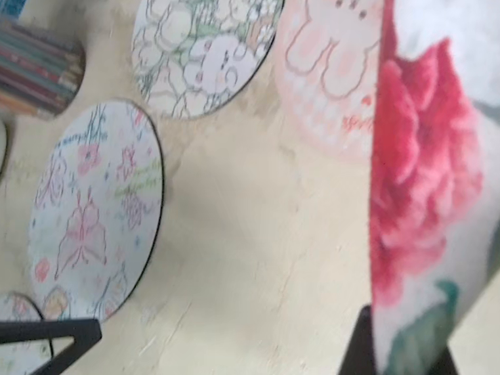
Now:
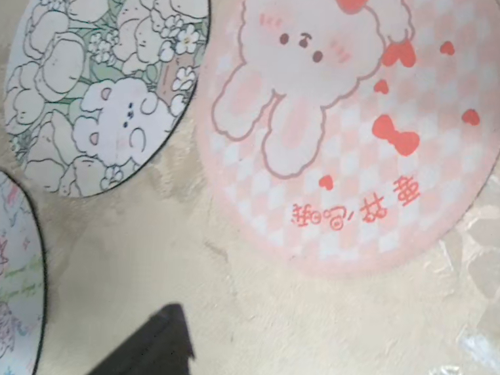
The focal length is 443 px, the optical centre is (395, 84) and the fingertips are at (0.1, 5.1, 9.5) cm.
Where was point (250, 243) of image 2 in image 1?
[312, 145]
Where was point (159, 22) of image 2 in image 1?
out of view
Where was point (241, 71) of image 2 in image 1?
[307, 26]
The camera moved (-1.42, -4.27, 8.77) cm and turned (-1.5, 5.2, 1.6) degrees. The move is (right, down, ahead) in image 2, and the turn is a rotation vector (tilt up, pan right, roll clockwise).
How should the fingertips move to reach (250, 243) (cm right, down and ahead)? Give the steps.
Match in image 1: (312, 145)
Lens distortion: small
Without the rotation = (312, 145) rotated by (1.5, -5.2, -1.6) degrees = (272, 137)
Shift in y = 137 - 243 = -106 px
Pixels from centre = 137 - 84 = 53 px
Depth = (focal length × move down - pixels from centre × move ahead) / shift = (443 × (-4.27) - 53 × 8.77) / (-106) = (-1891.61 - 464.81) / (-106) = -2356.42 / (-106) = 22.2 cm
Right of the camera ≈ -7.3 cm
Down from the camera ≈ 7.5 cm
From the fingertips = (right, down, depth) - fingertips = (-7.3, 7.5, 22.2) - (0.1, 5.1, 9.5) = (-7.4, 2.4, 12.7) cm
Between the fingers? no
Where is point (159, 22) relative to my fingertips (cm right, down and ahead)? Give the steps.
Match in image 1: out of view, so can't triangulate
Depth ≈ 28.7 cm
Right of the camera ≈ -15.3 cm
Down from the camera ≈ -3.7 cm
From the fingertips = (right, down, depth) - fingertips = (-15.3, -3.7, 28.7) - (0.1, 5.1, 9.5) = (-15.4, -8.8, 19.2) cm
Between the fingers? no
